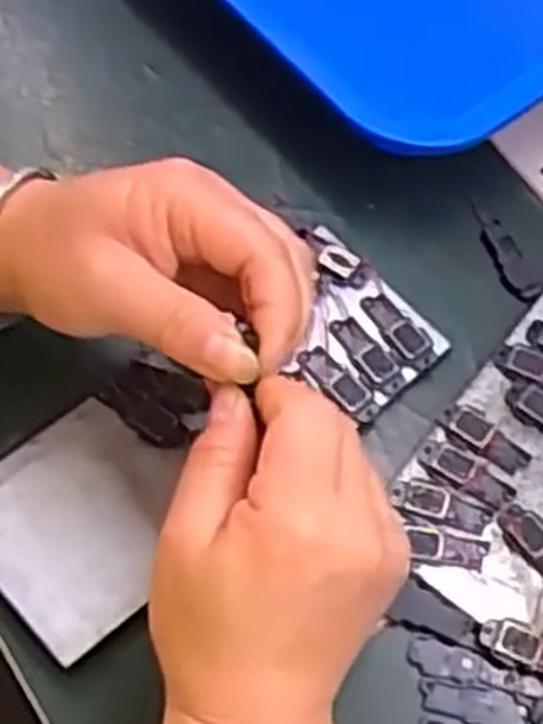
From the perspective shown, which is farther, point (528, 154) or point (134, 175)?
point (528, 154)

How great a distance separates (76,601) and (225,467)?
9.5 cm

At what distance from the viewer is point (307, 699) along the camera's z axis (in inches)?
12.29

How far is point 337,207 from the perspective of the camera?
480 mm

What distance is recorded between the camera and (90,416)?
42.1 centimetres

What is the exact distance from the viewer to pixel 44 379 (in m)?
0.430

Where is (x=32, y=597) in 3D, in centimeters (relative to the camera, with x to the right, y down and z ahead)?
(-8.6, 8.6, 38.3)

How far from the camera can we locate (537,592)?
0.388 meters

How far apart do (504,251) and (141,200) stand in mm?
189

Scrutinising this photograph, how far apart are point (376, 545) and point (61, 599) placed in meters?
0.132

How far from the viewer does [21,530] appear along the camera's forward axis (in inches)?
15.64

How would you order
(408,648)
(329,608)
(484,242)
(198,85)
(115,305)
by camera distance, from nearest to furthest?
1. (329,608)
2. (115,305)
3. (408,648)
4. (484,242)
5. (198,85)

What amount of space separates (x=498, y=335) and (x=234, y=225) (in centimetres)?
15.4

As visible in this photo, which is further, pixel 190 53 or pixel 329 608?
pixel 190 53

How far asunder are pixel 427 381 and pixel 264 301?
0.129 m

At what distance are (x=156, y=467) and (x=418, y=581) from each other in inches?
4.38

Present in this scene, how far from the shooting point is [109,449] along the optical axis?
1.370 ft

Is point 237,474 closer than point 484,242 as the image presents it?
Yes

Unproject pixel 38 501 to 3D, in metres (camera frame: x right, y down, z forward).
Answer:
(-0.089, 0.053, 0.404)

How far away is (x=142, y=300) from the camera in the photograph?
0.342 m

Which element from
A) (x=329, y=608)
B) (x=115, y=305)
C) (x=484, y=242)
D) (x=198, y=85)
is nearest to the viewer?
(x=329, y=608)

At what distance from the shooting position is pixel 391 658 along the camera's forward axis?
15.13 inches

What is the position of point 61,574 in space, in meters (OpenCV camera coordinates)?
(-0.077, 0.078, 0.388)
